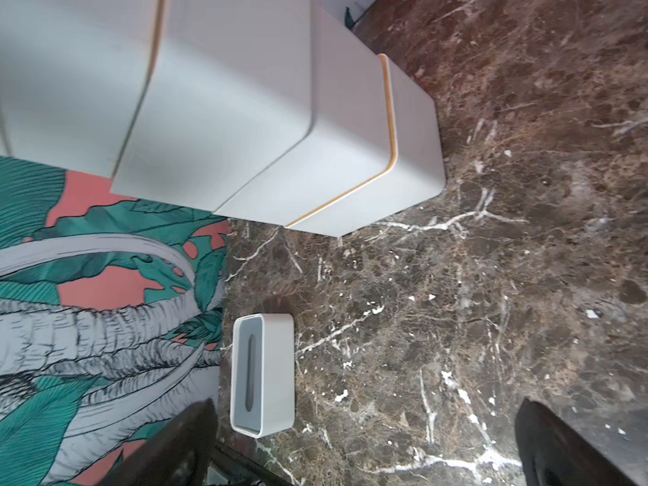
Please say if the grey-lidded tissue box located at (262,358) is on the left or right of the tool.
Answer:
left
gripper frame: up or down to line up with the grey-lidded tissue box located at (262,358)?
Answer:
down
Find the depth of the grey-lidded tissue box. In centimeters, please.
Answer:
49.4 centimetres
